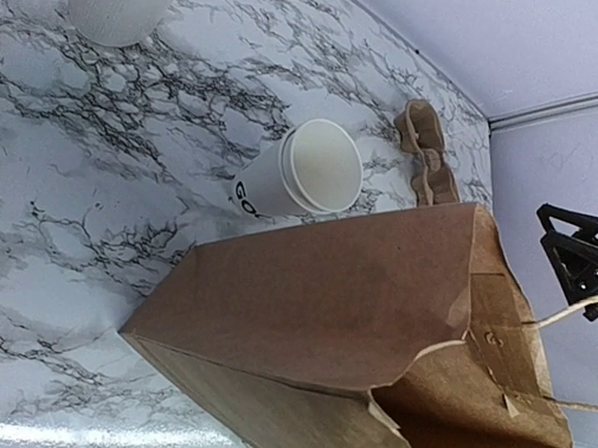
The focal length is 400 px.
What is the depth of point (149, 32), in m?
0.34
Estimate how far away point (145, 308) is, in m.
0.33
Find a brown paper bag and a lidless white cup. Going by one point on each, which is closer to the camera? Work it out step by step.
Brown paper bag: at (297, 331), depth ≈ 19.1 cm
Lidless white cup: at (308, 173), depth ≈ 33.5 cm
Comparison: 19.1 < 33.5
Closer to the camera: brown paper bag
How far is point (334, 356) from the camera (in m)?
0.15
